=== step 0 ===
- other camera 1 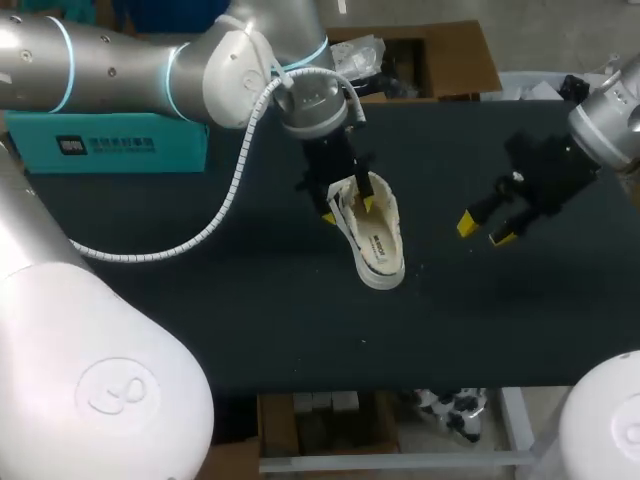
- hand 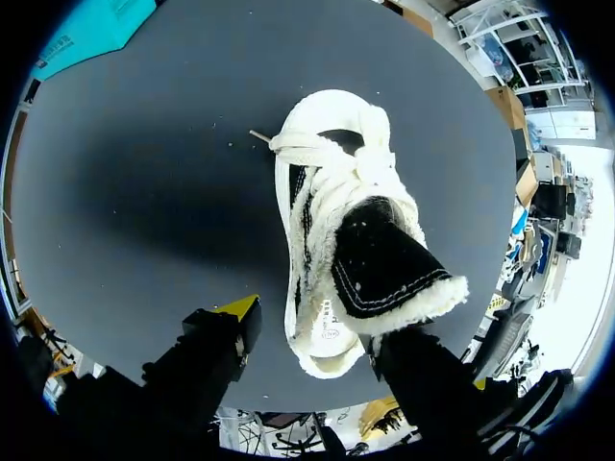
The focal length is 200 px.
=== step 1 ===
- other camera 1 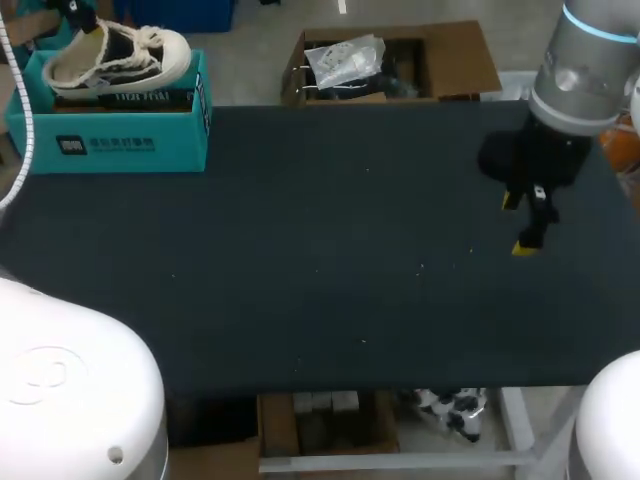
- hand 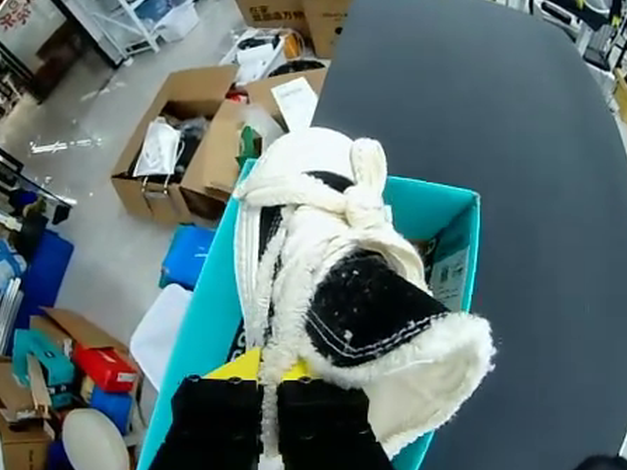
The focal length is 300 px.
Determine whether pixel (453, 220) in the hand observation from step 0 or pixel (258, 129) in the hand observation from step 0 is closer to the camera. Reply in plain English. Pixel (258, 129) in the hand observation from step 0, by the look of it.
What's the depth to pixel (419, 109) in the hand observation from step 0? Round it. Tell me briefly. 20 cm.
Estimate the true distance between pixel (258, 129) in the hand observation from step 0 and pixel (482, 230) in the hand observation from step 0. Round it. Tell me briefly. Close to 39 cm.
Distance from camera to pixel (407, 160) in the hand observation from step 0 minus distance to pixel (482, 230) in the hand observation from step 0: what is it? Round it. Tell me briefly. -7 cm.
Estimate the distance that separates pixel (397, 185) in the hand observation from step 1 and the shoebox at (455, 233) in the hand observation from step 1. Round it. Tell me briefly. Roughly 7 cm in a straight line.
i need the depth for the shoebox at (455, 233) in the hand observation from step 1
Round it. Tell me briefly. That's 25 cm.
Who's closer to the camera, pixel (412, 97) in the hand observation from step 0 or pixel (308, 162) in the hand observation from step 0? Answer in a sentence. Pixel (308, 162) in the hand observation from step 0 is the nearer one.
